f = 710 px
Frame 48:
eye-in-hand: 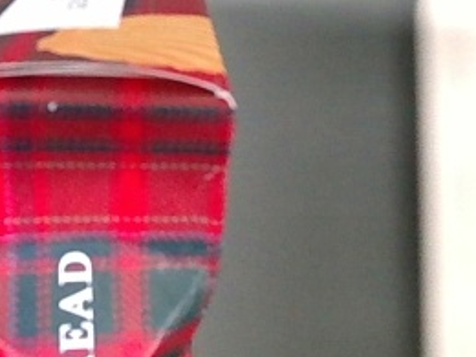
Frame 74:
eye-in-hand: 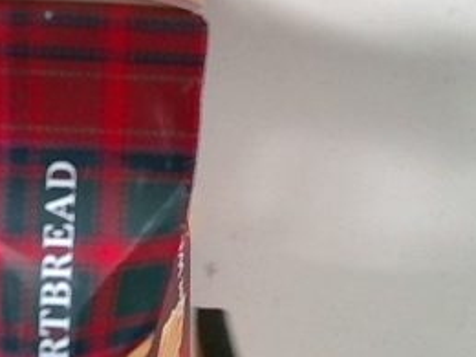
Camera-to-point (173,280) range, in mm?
116
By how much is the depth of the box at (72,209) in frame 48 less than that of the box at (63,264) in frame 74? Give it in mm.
28
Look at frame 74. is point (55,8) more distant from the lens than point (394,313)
No.
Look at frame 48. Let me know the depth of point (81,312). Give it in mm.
78
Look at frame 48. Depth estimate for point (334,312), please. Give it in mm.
374
